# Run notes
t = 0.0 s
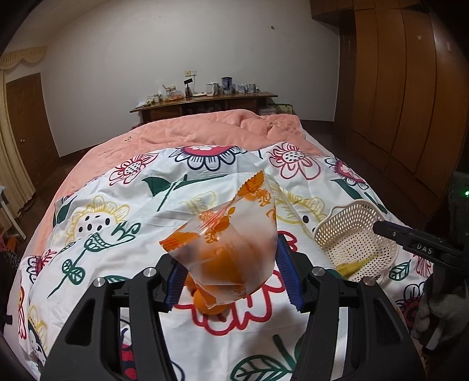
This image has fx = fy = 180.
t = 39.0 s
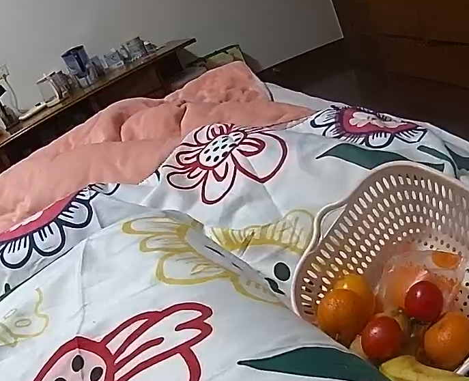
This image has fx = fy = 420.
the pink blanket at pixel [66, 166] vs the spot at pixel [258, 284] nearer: The spot at pixel [258, 284]
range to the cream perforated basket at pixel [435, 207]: 1 ft
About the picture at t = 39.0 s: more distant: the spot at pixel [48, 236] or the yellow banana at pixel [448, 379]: The spot at pixel [48, 236]
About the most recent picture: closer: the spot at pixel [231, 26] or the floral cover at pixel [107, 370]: The floral cover at pixel [107, 370]
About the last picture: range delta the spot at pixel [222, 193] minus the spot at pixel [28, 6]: -6 ft
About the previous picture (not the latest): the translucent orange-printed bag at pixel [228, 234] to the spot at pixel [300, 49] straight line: 11 ft
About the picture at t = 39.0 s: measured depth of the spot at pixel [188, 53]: 10 ft
